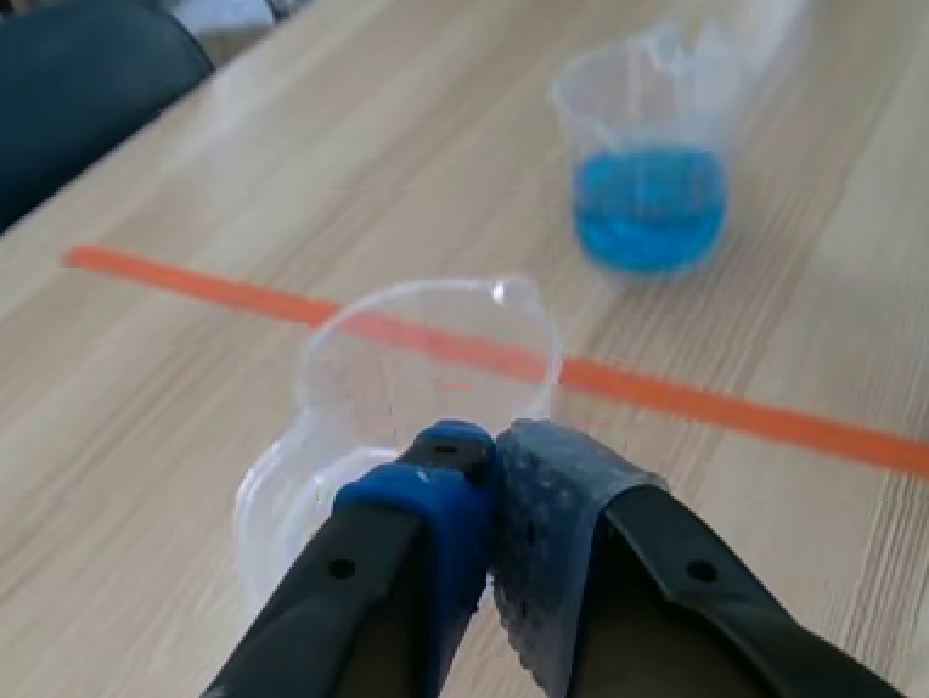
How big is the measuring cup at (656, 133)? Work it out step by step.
Physical size ~ 11.6 cm
Opposite edges: (640, 37), (679, 267)
Size in the image = sqrt((679 - 640)**2 + (267 - 37)**2) = 233 px
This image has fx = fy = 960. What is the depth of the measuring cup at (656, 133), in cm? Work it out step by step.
Depth = focal length * physical size / size in the image = 960 * 11.6 / 233 = 47.8 cm
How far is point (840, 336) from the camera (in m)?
0.438
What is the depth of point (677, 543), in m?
0.077
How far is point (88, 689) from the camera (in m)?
0.363
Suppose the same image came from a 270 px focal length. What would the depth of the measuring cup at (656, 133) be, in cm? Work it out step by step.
Depth = focal length * physical size / size in the image = 270 * 11.6 / 233 = 13.4 cm
